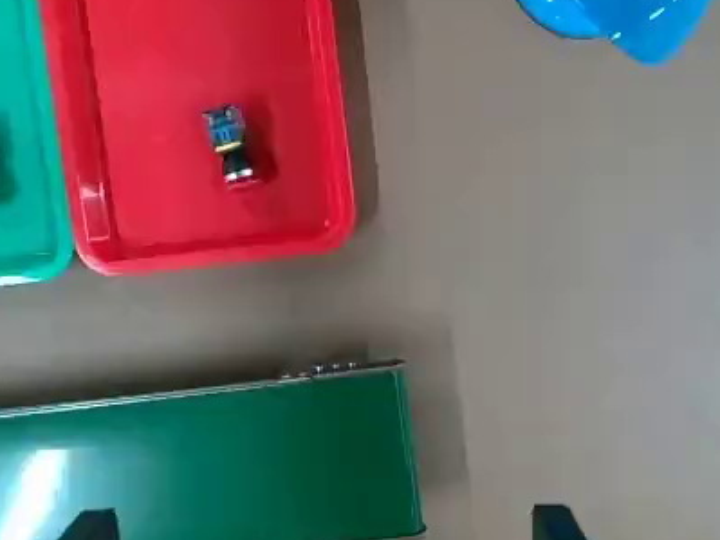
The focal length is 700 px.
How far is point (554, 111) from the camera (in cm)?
65.2
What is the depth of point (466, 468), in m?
0.685
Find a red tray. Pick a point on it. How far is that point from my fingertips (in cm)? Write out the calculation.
Where the fingertips would meet: at (332, 510), depth ≈ 15.6 cm
Red tray: at (184, 0), depth ≈ 65.2 cm
Ahead = object depth - fingertip depth = 65.2 - 15.6 = 49.6 cm
Right of the fingertips ≈ -16.5 cm
Down from the fingertips ≈ -30.2 cm
Total distance = √(ahead² + right² + down²) = √(49.6² + (-16.5)² + (-30.2)²) = 60.4 cm
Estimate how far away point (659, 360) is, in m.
0.670
